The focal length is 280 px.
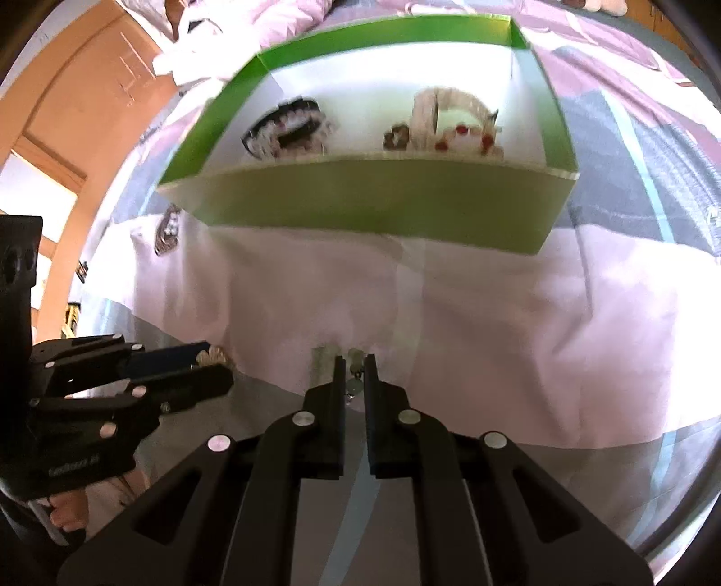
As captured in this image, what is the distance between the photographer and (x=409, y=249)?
16.2 centimetres

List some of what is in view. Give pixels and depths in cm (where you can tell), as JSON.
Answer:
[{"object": "brooch", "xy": [212, 356]}, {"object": "small clear packet", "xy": [354, 381]}, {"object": "open green box", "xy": [374, 203], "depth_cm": 13.8}, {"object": "wooden door", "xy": [68, 113]}]

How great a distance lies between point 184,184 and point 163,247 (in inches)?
5.74

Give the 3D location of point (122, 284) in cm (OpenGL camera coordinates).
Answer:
(-32.0, 1.3, -28.0)

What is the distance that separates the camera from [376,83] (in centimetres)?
22.7

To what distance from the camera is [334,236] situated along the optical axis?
0.18 metres

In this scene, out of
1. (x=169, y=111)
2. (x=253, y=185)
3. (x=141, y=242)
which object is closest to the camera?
(x=253, y=185)

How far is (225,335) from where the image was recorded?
19.0 centimetres

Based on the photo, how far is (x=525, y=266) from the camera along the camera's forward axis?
13.7cm

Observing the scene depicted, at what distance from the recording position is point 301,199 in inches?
5.93

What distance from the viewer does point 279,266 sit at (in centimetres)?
19.1

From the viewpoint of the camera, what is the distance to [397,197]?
5.00 inches

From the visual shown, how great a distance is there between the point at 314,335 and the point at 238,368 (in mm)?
64

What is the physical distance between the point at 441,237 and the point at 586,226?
0.333 ft

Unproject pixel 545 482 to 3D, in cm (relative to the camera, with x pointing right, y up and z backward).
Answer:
(4.7, -4.7, -4.4)

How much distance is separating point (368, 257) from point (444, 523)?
147 millimetres

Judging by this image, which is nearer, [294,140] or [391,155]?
[391,155]
